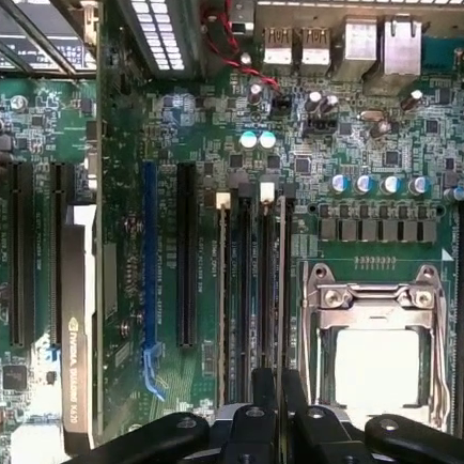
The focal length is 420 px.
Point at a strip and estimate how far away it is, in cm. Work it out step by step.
Pixel: (186, 172)
Opposite edges: (187, 164), (187, 348)
Size in the image = 348 − 164 = 184 px
Real size ≈ 9.0 cm
Depth = focal length × real size / size in the image = 420 × 9.0 / 184 = 20.5 cm
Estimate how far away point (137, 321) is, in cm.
18.6
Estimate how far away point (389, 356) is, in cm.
21.0
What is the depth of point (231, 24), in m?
0.183
